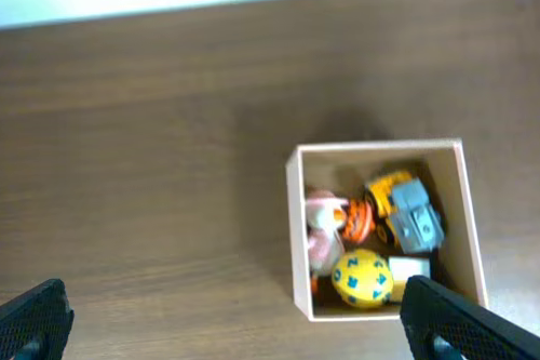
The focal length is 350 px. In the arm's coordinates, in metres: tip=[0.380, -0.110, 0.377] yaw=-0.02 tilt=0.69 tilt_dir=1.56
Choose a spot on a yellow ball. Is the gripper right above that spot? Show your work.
Yellow ball: pixel (362, 276)
Where the gripper would land: (239, 263)
Error right in the image ~ 0.136 m
Error up in the image ~ -0.010 m
Image right, in the arm's axes = (cos(yaw), sin(yaw)) = (cos(-0.02), sin(-0.02)) = (1.000, -0.020)
Image up, in the arm's axes = (-sin(yaw), cos(yaw)) = (0.020, 1.000)
Move = error right * image right + error up * image up = 0.136 * (1.000, -0.020) + (-0.010) * (0.020, 1.000) = (0.136, -0.013) m
Goal = tip + move = (0.380, -0.110) + (0.136, -0.013) = (0.516, -0.123) m
Distance to move = sqrt(0.136**2 + (-0.013)**2) = 0.137 m
Lined up (within 0.02 m)? 0.137 >= 0.02, so no
